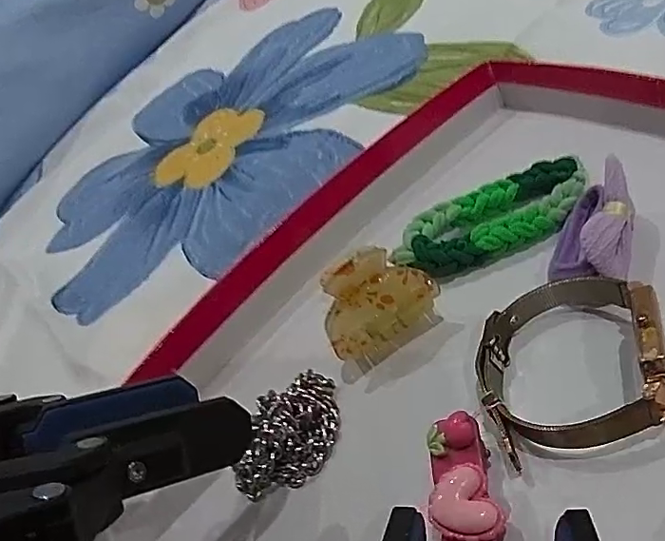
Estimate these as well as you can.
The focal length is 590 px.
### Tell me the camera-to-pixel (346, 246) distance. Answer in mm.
About 257 millimetres.

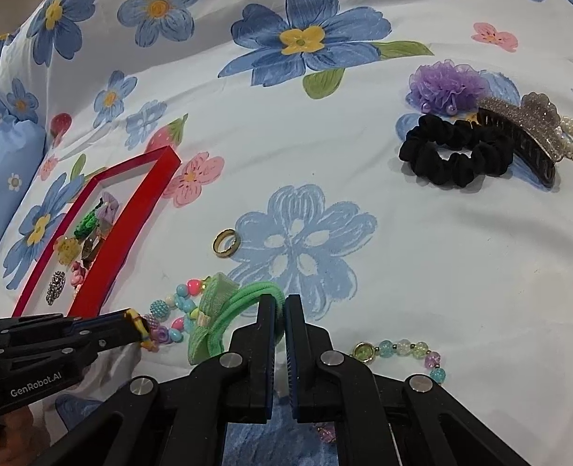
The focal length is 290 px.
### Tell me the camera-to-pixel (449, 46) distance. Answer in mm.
About 288 millimetres.

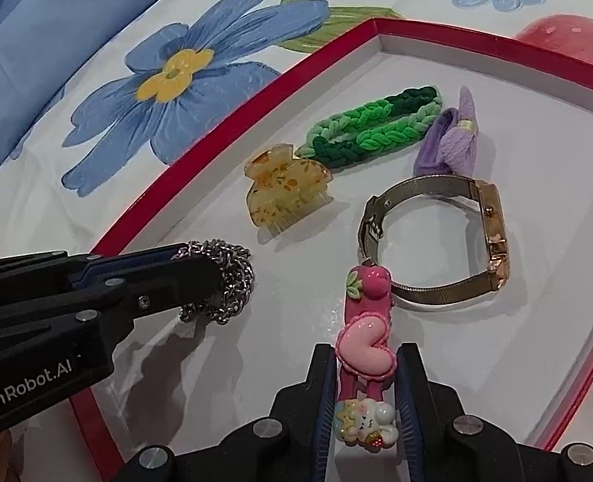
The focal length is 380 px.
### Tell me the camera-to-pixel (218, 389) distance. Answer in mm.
About 147 millimetres.

